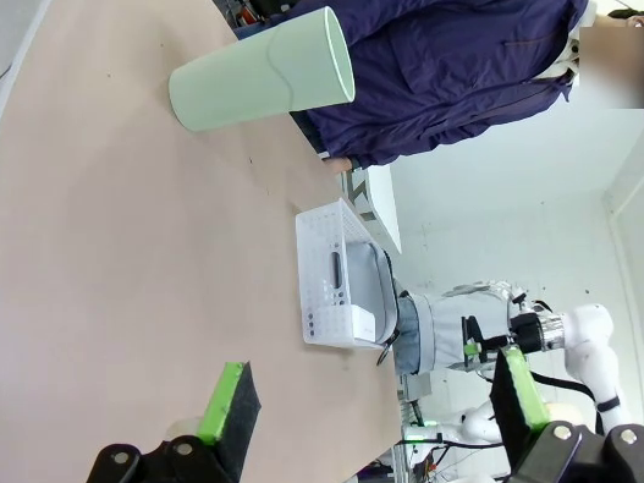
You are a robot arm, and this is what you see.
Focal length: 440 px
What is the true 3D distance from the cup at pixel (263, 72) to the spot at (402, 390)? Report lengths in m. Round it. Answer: 1.83 m
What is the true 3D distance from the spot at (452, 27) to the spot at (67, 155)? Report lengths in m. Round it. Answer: 0.67 m
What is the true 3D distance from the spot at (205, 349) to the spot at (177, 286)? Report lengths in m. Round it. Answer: 0.07 m
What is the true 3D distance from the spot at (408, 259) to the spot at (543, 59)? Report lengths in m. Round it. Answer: 3.10 m
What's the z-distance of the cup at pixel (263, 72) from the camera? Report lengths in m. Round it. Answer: 0.35 m
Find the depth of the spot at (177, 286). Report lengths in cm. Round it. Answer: 36 cm
